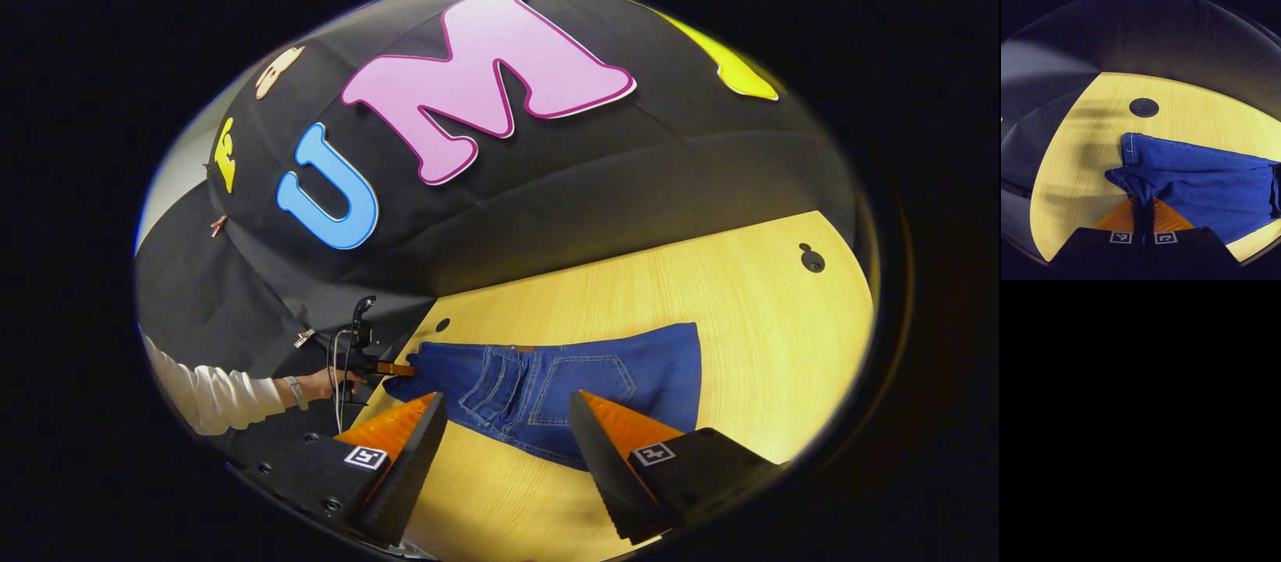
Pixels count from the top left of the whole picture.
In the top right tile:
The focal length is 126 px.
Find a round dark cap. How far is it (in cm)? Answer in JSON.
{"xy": [1144, 107], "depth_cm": 23.3}
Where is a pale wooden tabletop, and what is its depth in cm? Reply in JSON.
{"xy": [1207, 116], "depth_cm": 23.4}
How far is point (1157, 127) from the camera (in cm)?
21.4
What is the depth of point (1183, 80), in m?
0.262
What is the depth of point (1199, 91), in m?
0.267
